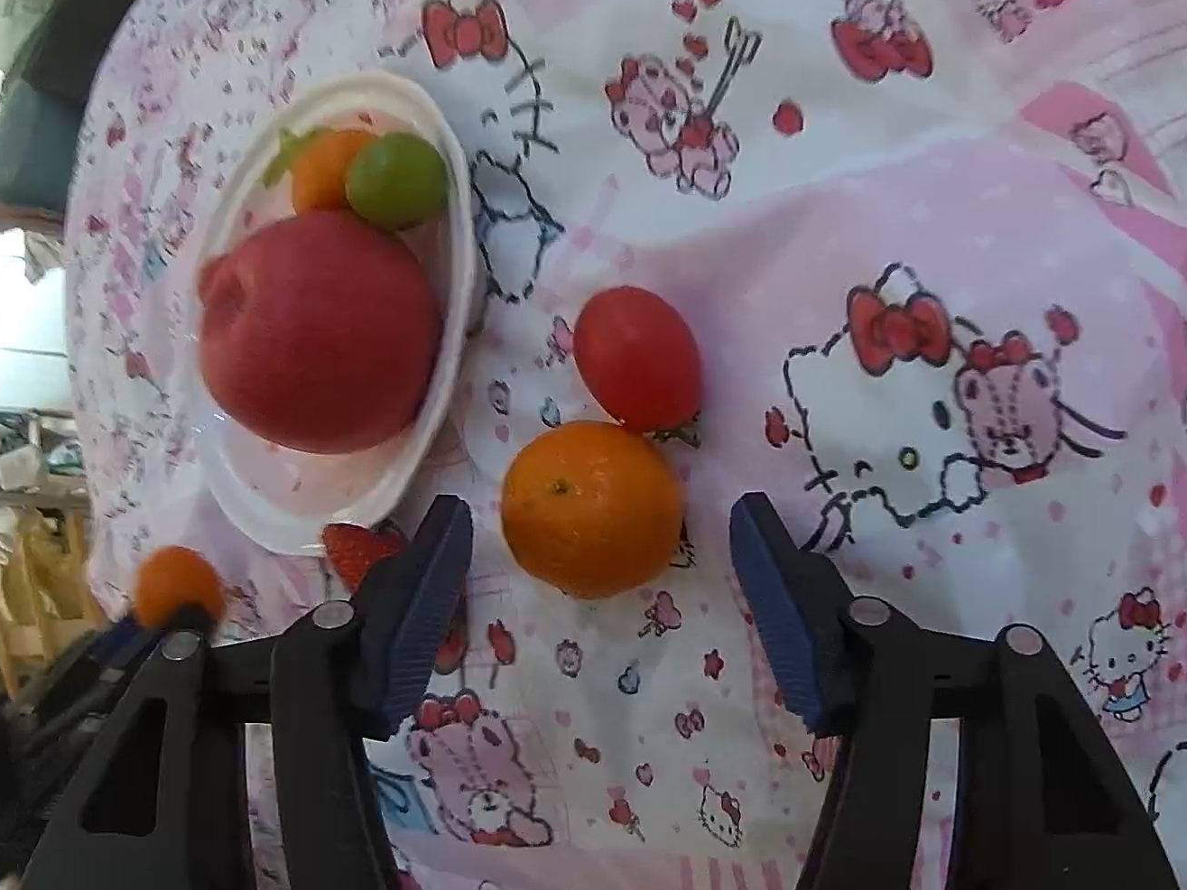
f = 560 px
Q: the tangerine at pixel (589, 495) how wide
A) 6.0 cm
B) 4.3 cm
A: B
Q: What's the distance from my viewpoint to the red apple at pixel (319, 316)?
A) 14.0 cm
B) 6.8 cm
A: A
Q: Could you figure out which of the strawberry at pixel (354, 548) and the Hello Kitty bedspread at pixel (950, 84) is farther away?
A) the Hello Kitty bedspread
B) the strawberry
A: B
